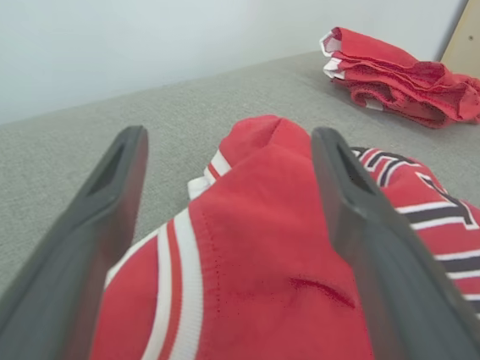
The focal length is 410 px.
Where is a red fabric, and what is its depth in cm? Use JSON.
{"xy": [441, 97], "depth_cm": 38.6}
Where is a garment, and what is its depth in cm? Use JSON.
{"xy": [193, 328], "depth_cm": 12.9}
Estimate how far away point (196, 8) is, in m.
0.597
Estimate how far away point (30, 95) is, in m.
0.499
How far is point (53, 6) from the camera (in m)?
0.467
